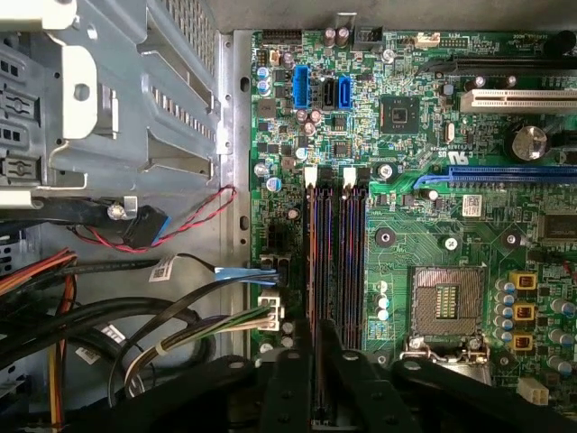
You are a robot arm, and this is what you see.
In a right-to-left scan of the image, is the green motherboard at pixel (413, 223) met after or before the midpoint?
Before.
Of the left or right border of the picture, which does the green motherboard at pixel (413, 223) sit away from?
Left.
